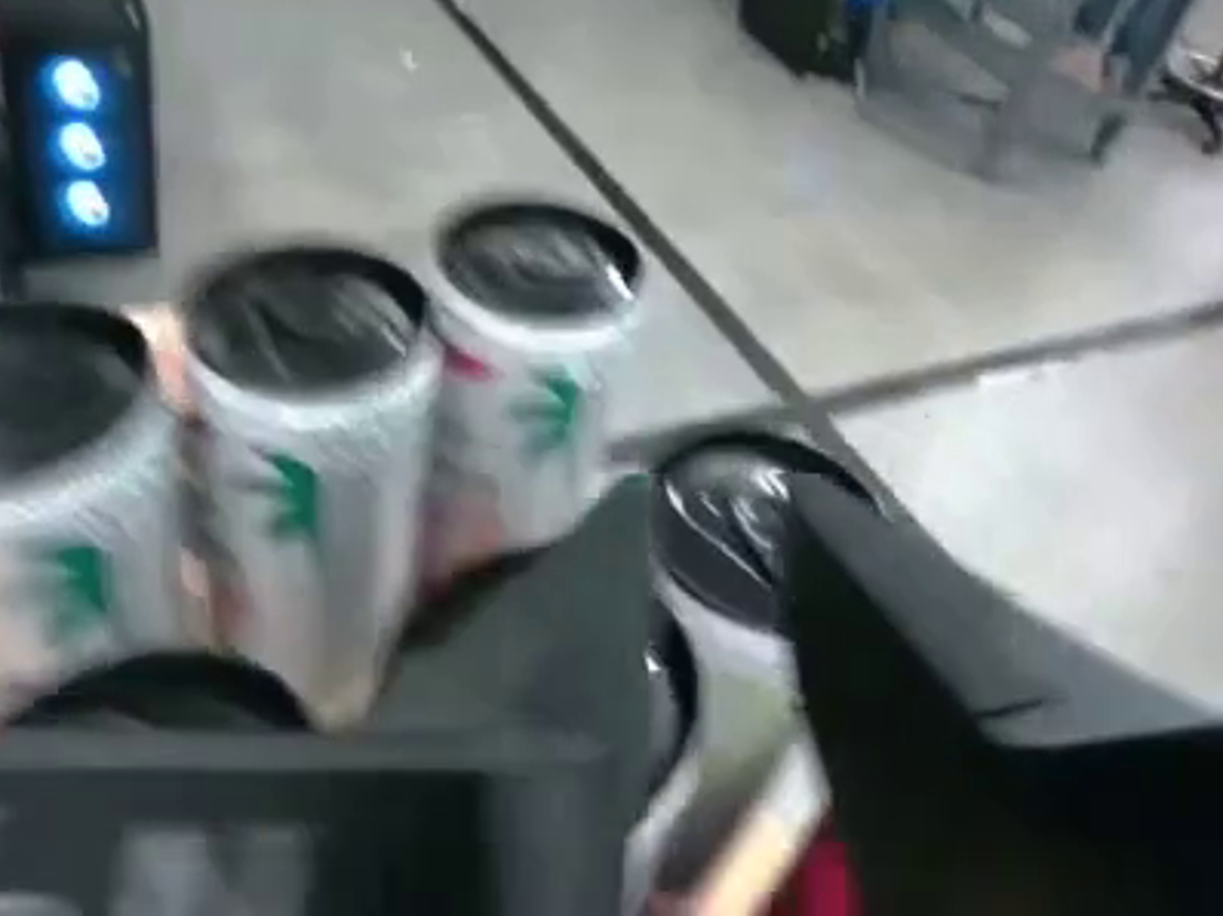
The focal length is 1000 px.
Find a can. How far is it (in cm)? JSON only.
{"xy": [10, 484], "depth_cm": 17.2}
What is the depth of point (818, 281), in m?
2.43
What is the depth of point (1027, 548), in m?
1.87
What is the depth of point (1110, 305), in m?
2.62
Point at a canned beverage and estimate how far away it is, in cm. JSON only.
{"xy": [311, 348], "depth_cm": 21.3}
